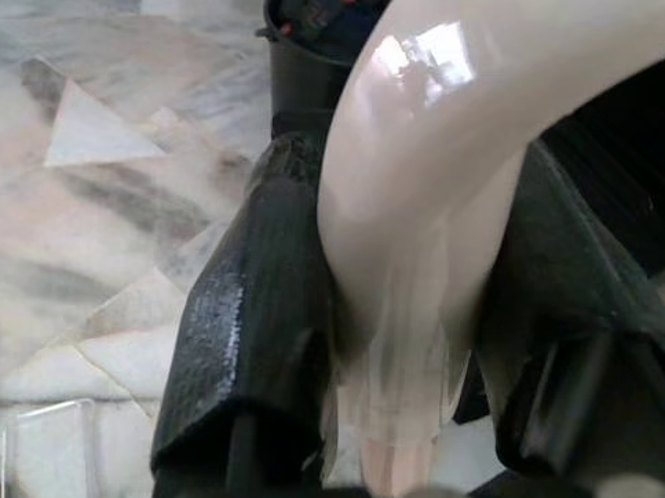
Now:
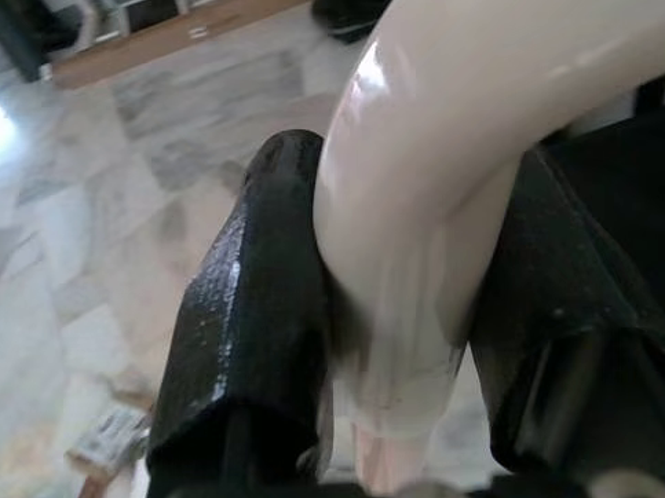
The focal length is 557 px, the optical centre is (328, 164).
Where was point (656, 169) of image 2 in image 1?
hidden
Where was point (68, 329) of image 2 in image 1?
out of view
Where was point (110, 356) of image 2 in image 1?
out of view
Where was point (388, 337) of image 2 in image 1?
on the gripper
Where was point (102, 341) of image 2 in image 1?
out of view
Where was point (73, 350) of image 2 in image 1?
out of view
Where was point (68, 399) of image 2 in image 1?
out of view
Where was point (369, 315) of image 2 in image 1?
on the gripper
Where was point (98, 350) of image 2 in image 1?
out of view
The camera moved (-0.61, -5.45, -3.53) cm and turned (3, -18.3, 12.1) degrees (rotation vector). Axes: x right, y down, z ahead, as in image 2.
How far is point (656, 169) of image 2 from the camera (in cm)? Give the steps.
Match in image 1: hidden, so can't triangulate
Depth by eye ≈ 83.4 cm
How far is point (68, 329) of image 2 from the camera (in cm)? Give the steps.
Match in image 1: out of view, so can't triangulate
Depth by eye ≈ 112.8 cm
